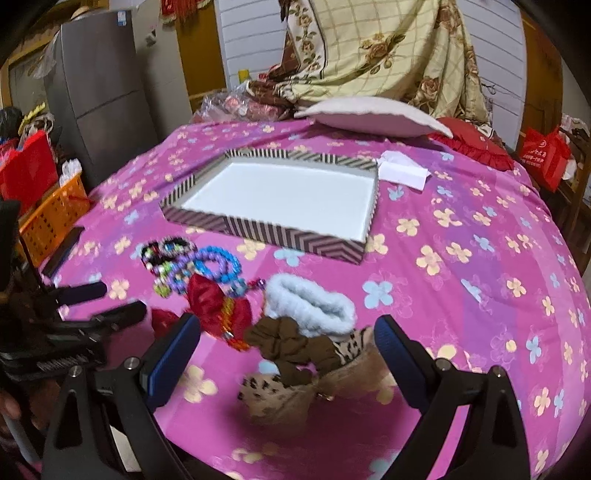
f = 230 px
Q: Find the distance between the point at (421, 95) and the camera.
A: 65.7 centimeters.
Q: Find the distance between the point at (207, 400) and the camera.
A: 16.5 centimeters.
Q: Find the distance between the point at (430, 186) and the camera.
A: 37.4 centimeters.
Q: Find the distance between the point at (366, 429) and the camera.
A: 13.6 centimeters.
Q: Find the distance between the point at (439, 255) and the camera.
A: 24.7 centimeters.
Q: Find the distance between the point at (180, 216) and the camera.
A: 33.1 centimeters.
